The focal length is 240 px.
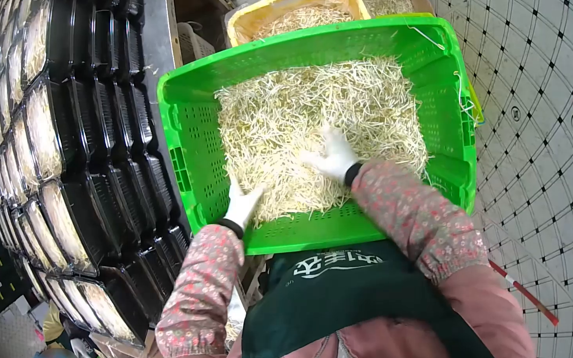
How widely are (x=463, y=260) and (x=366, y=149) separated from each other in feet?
1.38

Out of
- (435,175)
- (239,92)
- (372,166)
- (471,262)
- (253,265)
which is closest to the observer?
(471,262)

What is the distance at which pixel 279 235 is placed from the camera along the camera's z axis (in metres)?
0.51

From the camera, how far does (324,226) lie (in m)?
0.51

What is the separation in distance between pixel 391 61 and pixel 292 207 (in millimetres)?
472

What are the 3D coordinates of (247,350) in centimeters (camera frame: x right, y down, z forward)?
(-3.9, 18.7, 21.2)

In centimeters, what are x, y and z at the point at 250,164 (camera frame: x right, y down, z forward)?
(-8.7, -3.6, 57.9)

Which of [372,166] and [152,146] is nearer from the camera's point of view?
[372,166]

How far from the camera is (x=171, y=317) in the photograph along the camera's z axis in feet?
0.95

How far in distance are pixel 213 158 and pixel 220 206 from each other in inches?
4.57

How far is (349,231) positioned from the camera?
46.3 centimetres

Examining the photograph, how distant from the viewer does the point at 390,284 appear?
243mm

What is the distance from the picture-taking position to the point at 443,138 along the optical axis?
426 millimetres

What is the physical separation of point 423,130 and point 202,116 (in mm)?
543

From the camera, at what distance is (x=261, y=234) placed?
1.731 ft

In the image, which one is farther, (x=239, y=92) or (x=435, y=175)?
(x=239, y=92)

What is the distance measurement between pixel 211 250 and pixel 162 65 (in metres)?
0.45

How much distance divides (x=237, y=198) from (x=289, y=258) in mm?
172

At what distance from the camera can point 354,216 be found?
20.43 inches

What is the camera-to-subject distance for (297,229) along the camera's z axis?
0.51 meters

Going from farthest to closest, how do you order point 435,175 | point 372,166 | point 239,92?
point 239,92 > point 435,175 > point 372,166

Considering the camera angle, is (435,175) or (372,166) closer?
(372,166)

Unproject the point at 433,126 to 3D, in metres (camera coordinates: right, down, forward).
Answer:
(0.331, -0.116, 0.459)
